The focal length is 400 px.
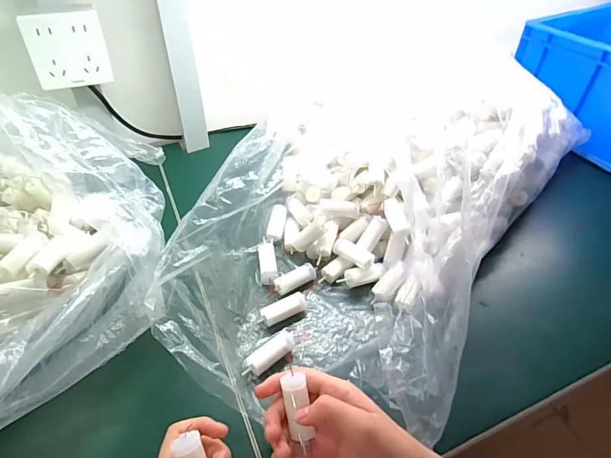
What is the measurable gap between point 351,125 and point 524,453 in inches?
43.34

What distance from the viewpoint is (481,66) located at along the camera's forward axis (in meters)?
0.60

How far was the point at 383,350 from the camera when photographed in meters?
0.37

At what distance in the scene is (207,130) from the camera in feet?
2.22

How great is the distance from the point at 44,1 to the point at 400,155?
19.16 inches

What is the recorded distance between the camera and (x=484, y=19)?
4.277 ft

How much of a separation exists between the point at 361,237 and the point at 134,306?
0.27 m

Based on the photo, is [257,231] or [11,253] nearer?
[11,253]

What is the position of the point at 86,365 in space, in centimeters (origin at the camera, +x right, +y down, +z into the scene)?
(-18.7, 11.7, 34.0)

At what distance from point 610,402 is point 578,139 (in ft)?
2.68

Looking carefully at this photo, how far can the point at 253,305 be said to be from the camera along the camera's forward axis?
0.45 metres

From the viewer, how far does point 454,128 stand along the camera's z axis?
53.2 cm

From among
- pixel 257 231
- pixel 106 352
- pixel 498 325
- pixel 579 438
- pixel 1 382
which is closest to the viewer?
pixel 1 382

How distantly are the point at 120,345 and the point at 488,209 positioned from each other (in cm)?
38.8

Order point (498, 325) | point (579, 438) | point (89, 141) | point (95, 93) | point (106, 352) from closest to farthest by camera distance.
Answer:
point (106, 352)
point (89, 141)
point (498, 325)
point (95, 93)
point (579, 438)

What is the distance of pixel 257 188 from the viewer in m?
0.40

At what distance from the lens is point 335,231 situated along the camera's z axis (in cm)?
49.7

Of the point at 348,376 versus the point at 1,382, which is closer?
the point at 1,382

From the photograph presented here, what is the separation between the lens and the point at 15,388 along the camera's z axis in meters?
0.30

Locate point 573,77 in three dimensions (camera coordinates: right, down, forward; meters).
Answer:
(0.431, -0.244, 0.658)

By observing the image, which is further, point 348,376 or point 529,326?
point 529,326

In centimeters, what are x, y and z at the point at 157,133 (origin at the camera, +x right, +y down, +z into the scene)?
(-25.9, -16.8, 69.2)

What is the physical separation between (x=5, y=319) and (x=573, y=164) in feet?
2.66
